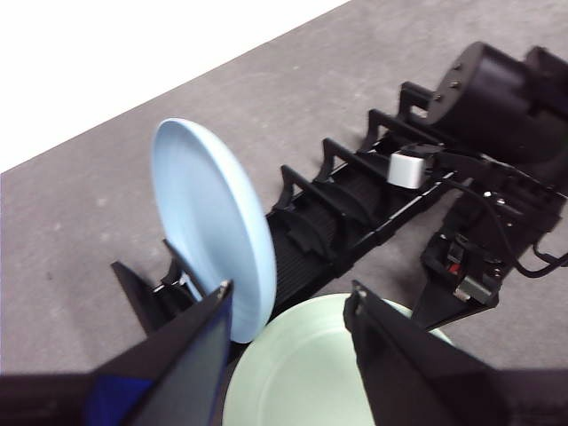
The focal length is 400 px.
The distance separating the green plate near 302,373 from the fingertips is 27 cm.
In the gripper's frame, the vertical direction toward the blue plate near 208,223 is down.
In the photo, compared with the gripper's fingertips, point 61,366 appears lower.
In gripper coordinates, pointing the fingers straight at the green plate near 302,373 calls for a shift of 1 cm right and 19 cm down.
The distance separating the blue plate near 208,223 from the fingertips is 29 cm.
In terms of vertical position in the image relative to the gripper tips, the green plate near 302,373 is further down.
